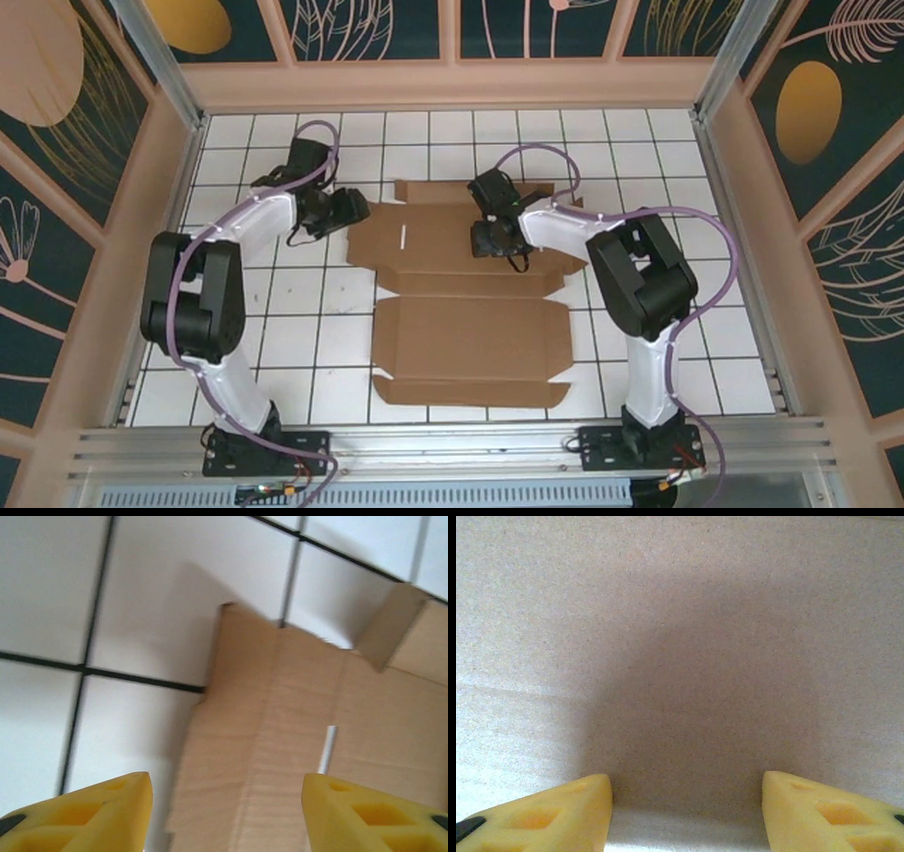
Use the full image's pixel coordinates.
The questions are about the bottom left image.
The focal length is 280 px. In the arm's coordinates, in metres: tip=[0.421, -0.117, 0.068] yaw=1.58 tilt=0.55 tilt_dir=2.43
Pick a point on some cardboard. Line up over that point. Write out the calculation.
Cardboard: pixel (294, 726)
Spot straight below the gripper: (184, 743)
Gap right in the picture: about 0.069 m
Gap up in the picture: about 0.004 m
Picture right, in the arm's axes = (cos(yaw), sin(yaw)) = (cos(1.58), sin(1.58)) = (-0.009, 1.000)
Picture up, in the arm's axes = (-sin(yaw), cos(yaw)) = (-1.000, -0.009)
Move = gap right * picture right + gap up * picture up = 0.069 * (-0.009, 1.000) + 0.004 * (-1.000, -0.009) = (-0.005, 0.069) m
New position = tip + move = (0.421, -0.117) + (-0.005, 0.069) = (0.416, -0.048) m
Length of the move = sqrt((-0.005)^2 + 0.069^2) = 0.069 m
Lined up before the move (within 0.02 m)? 0.069 >= 0.02, so no
